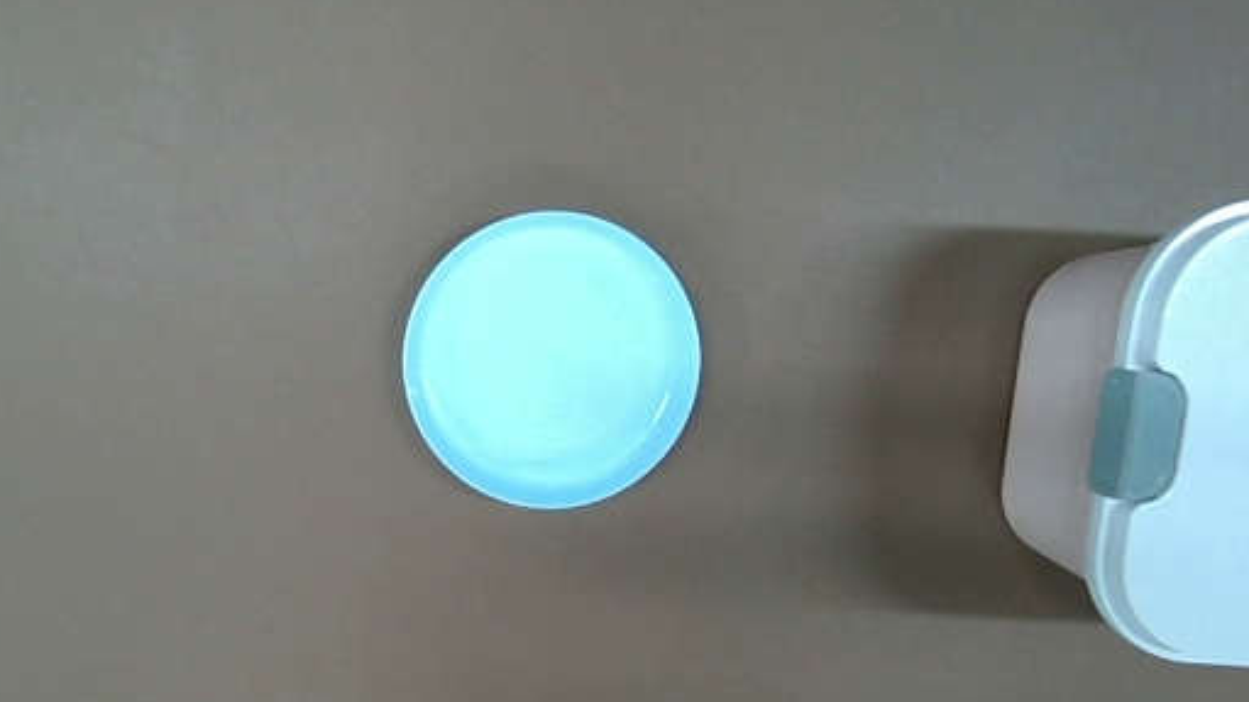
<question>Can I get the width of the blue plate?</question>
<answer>7.3 inches</answer>
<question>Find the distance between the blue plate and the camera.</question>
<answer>23.8 inches</answer>
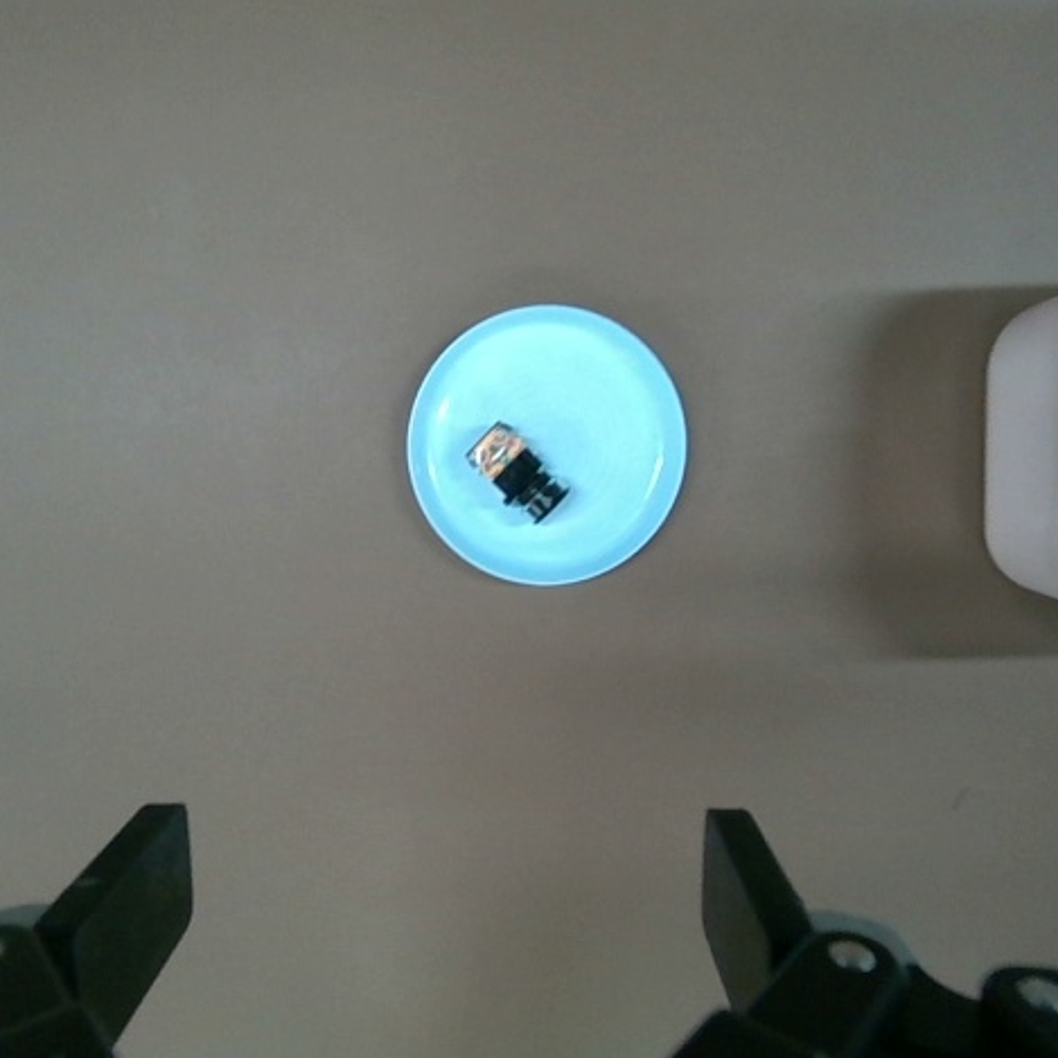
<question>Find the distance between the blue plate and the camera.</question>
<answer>23.4 inches</answer>
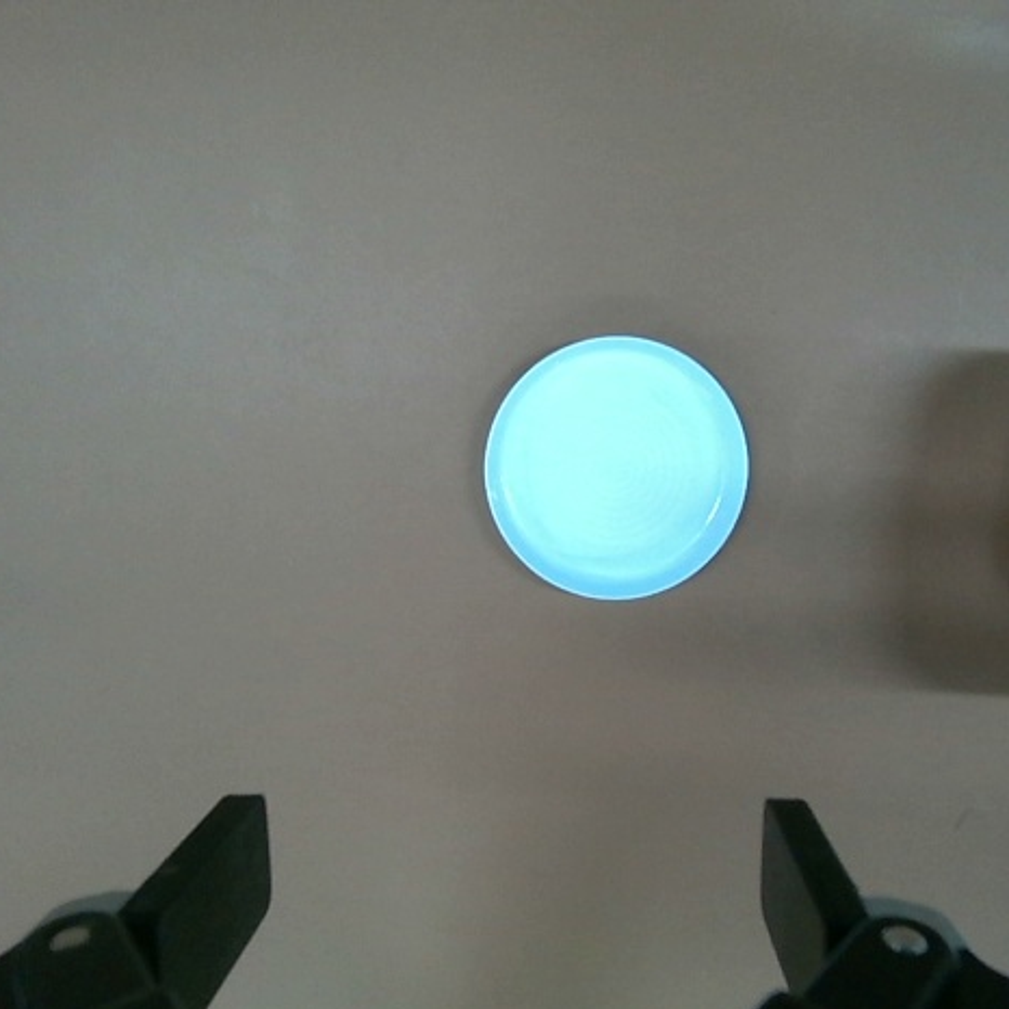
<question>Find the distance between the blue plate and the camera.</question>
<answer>23.8 inches</answer>
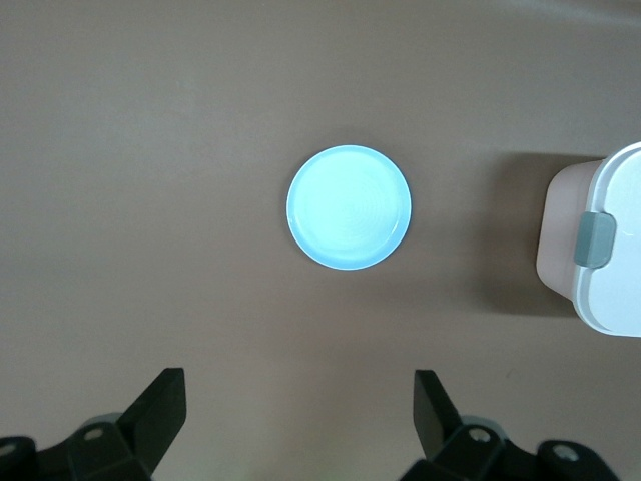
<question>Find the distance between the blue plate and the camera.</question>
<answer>23.3 inches</answer>
